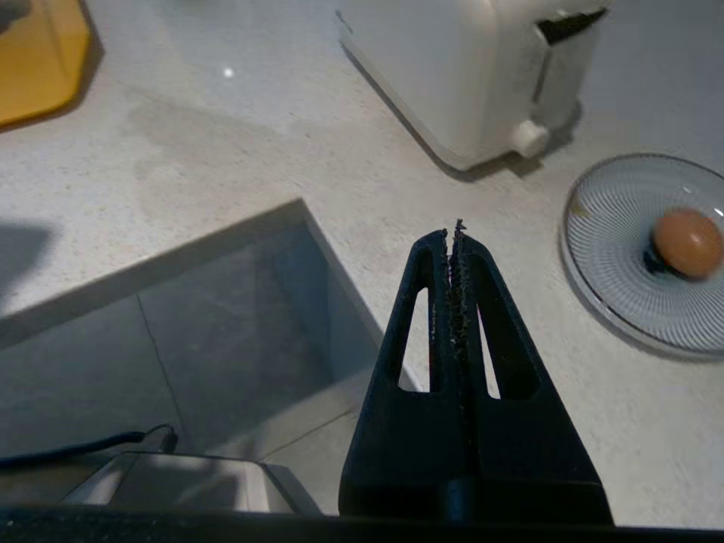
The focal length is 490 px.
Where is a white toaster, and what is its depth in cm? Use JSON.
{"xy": [474, 69], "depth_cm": 31.0}
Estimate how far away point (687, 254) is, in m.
0.360
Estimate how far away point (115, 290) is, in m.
0.356
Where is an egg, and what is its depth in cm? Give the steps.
Position in the image: (688, 243)
Edge pixels: (659, 218), (721, 266)
Span in the image = sqrt((721 - 659)**2 + (266 - 218)**2) = 78 px
Physical span ~ 5.6 cm
Depth = focal length * physical span / span in the image = 490 * 5.6 / 78 = 35.2 cm
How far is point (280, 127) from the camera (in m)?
0.431
